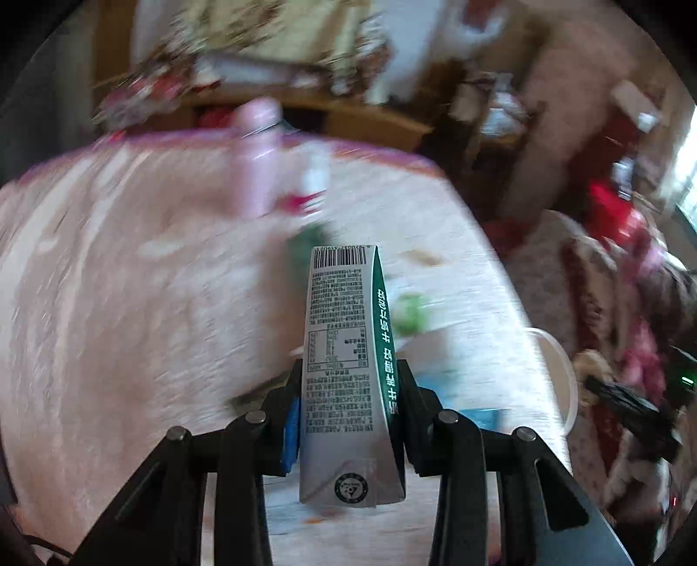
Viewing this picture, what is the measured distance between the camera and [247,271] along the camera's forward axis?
301 millimetres

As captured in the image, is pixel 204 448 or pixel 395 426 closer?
pixel 204 448

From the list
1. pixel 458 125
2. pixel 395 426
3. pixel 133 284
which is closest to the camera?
pixel 395 426

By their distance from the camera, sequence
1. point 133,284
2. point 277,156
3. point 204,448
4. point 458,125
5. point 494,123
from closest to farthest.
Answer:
point 204,448
point 133,284
point 277,156
point 494,123
point 458,125

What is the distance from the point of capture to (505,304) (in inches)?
15.51

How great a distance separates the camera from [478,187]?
1290mm

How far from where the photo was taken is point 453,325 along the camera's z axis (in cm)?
33.5

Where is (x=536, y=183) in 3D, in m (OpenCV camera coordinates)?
(1.194, -0.726, 1.258)

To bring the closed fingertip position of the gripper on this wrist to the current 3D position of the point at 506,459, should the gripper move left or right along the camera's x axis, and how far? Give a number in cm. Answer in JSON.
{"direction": "right", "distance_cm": 5.0}

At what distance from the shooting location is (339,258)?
13.3cm

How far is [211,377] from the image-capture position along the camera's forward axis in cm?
22.1

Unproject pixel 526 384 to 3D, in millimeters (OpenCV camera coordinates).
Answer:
(258, 123, 308)

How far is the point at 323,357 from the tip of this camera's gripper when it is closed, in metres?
0.030

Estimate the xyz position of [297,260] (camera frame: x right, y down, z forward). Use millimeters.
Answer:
(-56, -43, 293)

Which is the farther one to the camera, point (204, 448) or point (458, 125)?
point (458, 125)

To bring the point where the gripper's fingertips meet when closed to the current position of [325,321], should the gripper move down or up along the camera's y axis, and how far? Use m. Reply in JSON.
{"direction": "up", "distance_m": 0.025}

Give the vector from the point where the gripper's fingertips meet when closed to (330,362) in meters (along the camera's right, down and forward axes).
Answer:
(-0.006, -0.010, -0.028)

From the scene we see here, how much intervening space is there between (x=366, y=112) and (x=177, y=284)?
1.289 metres

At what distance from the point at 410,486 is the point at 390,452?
0.600 ft

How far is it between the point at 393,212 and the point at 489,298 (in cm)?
22.3

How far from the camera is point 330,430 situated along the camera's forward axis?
3.38 inches

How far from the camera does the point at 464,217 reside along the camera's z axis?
1.741ft

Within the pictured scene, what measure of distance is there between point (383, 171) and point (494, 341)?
43.0cm

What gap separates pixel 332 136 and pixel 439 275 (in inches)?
45.86

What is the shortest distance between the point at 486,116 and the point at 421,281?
1.265 m

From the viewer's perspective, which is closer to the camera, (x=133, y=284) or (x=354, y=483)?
(x=354, y=483)

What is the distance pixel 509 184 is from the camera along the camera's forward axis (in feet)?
4.276
